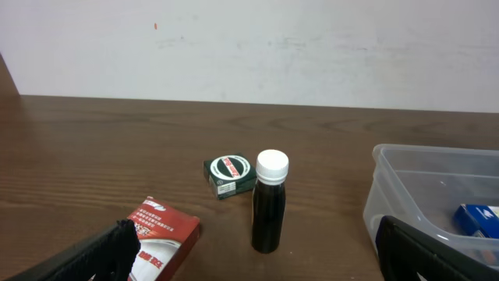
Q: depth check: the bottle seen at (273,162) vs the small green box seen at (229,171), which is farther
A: The small green box
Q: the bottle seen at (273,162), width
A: Approximately 31 mm
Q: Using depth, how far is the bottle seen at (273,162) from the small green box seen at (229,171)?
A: Approximately 133 mm
